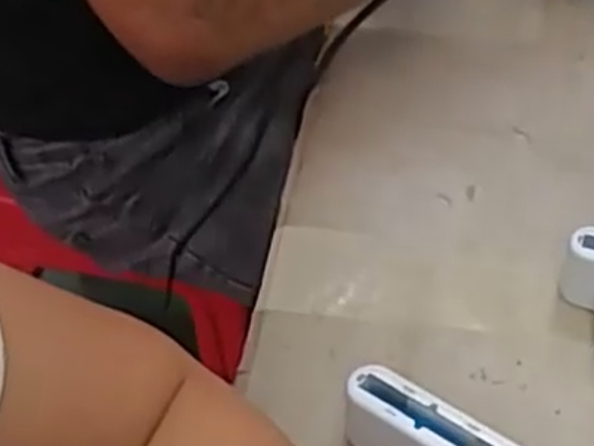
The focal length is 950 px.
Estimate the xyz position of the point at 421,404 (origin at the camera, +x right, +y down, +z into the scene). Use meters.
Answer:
(0.052, 0.077, 0.393)

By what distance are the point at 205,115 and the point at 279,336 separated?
29.6 cm

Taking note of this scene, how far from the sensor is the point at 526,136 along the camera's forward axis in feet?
1.788

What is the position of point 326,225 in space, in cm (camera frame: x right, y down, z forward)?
(1.6, 0.2, 50.1)

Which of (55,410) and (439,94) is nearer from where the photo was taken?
(55,410)

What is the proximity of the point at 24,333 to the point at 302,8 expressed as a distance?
228 mm

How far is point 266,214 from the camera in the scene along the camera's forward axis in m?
0.728

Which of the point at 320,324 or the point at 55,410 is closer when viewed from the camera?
the point at 55,410

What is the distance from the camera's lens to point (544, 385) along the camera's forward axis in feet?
1.442

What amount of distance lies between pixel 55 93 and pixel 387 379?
427 mm

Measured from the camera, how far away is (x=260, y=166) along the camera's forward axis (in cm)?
73.6

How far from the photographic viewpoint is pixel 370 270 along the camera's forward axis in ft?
1.584

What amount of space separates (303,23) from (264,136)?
0.250 m

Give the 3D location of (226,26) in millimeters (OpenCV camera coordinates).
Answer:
(-33, -95, 483)

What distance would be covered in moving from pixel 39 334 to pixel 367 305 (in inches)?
6.86

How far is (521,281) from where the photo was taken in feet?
1.568

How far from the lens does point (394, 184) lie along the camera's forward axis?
1.693 ft

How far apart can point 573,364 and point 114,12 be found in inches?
11.03

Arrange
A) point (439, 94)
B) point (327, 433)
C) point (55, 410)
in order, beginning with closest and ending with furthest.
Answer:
point (55, 410) < point (327, 433) < point (439, 94)

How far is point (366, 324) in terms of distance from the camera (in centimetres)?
46.2

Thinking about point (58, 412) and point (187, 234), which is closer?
point (58, 412)

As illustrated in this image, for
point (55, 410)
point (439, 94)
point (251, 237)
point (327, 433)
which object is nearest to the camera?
point (55, 410)

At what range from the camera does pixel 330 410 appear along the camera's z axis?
17.57 inches
